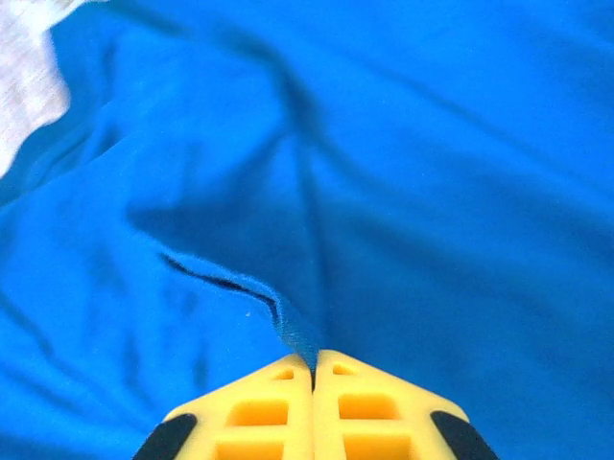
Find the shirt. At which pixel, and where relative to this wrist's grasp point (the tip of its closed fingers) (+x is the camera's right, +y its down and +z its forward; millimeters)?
[432, 192], offset (44, -49, 43)

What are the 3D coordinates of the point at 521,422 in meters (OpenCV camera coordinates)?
(0.067, 0.060, 0.116)

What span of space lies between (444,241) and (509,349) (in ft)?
0.132

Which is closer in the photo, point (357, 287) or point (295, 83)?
point (357, 287)

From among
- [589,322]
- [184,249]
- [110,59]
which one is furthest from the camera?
[110,59]

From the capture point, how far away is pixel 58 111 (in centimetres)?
18.2

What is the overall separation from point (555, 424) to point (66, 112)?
23.5cm

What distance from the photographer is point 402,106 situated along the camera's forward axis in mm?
146

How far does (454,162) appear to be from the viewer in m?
0.137

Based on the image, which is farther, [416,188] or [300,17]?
[300,17]

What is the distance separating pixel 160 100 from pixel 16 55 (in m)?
0.102

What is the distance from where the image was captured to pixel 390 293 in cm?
13.2

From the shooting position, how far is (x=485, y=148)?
13.6 centimetres

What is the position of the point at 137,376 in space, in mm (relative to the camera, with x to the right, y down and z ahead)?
(-64, 55, 139)

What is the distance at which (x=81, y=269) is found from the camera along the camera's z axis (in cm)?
14.9

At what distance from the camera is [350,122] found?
148mm

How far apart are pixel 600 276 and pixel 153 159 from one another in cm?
16.7

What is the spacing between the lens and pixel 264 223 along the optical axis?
0.474 feet
